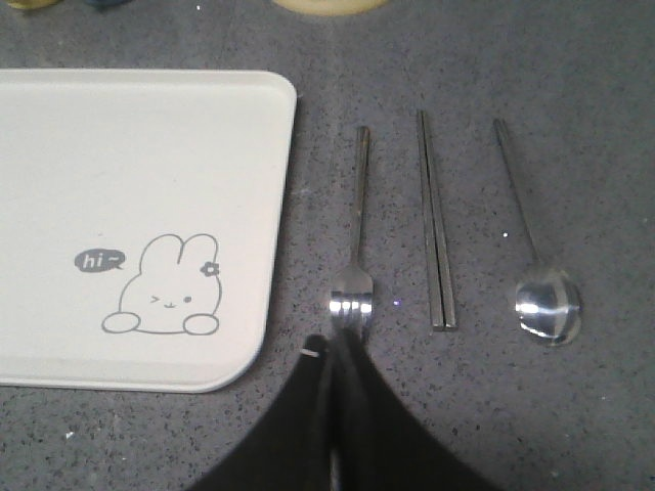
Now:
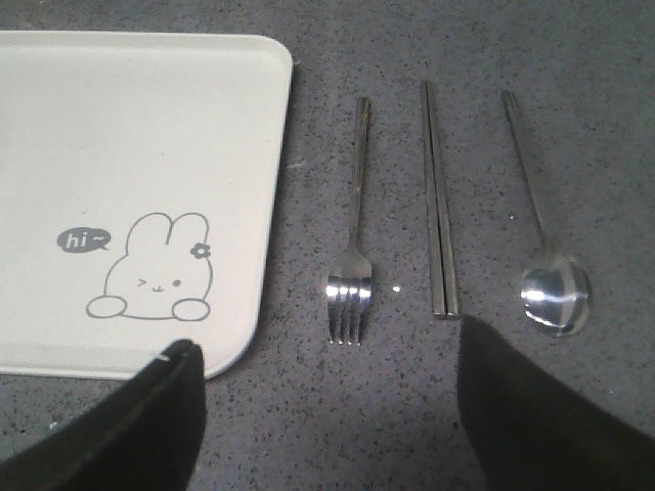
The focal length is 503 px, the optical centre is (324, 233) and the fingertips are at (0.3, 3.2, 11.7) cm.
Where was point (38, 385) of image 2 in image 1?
[55, 396]
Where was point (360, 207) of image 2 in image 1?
[361, 227]
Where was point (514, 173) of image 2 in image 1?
[506, 194]
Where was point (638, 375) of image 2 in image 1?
[629, 382]
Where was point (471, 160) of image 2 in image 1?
[465, 182]
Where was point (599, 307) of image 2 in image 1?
[590, 318]
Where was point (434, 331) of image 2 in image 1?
[433, 343]
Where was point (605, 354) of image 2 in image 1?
[597, 362]
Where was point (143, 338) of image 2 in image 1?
[156, 351]
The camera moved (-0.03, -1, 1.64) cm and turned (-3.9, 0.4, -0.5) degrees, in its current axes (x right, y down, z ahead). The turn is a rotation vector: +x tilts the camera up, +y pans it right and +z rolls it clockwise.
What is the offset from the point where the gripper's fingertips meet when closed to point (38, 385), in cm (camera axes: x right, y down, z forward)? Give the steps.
Same point in image 1: (55, 396)
Lens distortion: small
Without the rotation = (55, 396) rotated by (3.9, -0.4, 0.5) degrees = (54, 357)
Disparity in y = 357 - 385 = -28 px
Pixels from centre = 357 - 233 = 124 px
Depth = (focal length * move down - pixels from centre * move ahead) / disparity = (503 * (-1) - 124 * 1.64) / (-28) = (-503 - 203.36) / (-28) = -706.36 / (-28) = 25.2 cm
Right of the camera ≈ -14.2 cm
Down from the camera ≈ 7.5 cm
From the fingertips = (right, down, depth) - fingertips = (-14.2, 7.5, 25.2) - (0.3, 3.2, 11.7) = (-14.5, 4.3, 13.5) cm
If I closed now, would that point be between the fingertips? no
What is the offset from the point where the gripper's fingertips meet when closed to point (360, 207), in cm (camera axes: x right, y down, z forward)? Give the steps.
Same point in image 1: (361, 227)
Lens distortion: small
Without the rotation = (361, 227) rotated by (3.9, -0.4, 0.5) degrees = (358, 193)
Disparity in y = 193 - 207 = -14 px
Pixels from centre = 193 - 233 = -40 px
Depth = (focal length * move down - pixels from centre * move ahead) / disparity = (503 * (-1) - (-40) * 1.64) / (-14) = (-503 - (-65.6)) / (-14) = -437.4 / (-14) = 31.2 cm
Right of the camera = (x - centre x) * depth / focal length = (360 - 324) * 31.2 / 503 = 2.2 cm
Down from the camera = (y - centre y) * depth / focal length = (207 - 233) * 31.2 / 503 = -1.6 cm
From the fingertips = (right, down, depth) - fingertips = (2.2, -1.6, 31.2) - (0.3, 3.2, 11.7) = (1.9, -4.8, 19.5) cm
If I closed now, would that point be between the fingertips? no
